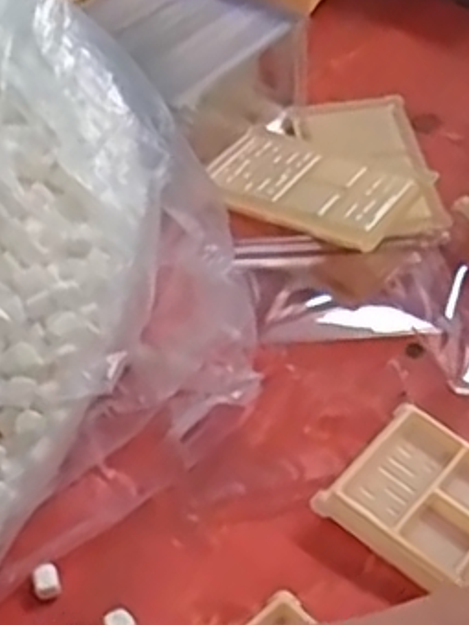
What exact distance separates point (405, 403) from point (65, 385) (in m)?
0.18

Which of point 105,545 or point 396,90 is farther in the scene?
point 396,90

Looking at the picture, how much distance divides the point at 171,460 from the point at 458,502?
148 millimetres

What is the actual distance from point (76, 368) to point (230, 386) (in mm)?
90

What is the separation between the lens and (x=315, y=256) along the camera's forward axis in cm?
63.0

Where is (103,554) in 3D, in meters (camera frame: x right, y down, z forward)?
(-0.062, 0.115, 0.490)

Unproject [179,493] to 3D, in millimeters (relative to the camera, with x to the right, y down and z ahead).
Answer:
(-28, 91, 518)

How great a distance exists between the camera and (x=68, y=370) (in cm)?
48.9

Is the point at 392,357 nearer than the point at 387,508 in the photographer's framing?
No

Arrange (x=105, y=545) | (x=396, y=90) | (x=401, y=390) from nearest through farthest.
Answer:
(x=105, y=545), (x=401, y=390), (x=396, y=90)

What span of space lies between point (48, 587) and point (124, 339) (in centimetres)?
12.4

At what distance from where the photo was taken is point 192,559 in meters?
0.49

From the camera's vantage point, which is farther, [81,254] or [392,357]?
[392,357]

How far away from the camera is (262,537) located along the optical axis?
0.50 metres

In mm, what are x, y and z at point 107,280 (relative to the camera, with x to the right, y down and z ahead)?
(-62, -16, 505)

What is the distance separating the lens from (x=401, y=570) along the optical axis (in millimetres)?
474

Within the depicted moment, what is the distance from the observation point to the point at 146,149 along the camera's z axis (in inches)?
20.50

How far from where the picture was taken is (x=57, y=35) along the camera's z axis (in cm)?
53.0

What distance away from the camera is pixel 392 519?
0.49m

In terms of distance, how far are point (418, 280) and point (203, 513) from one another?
8.41 inches

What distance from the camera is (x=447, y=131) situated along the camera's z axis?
71.9 cm

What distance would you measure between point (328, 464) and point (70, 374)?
138 mm

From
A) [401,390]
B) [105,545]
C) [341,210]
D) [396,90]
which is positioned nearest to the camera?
[105,545]
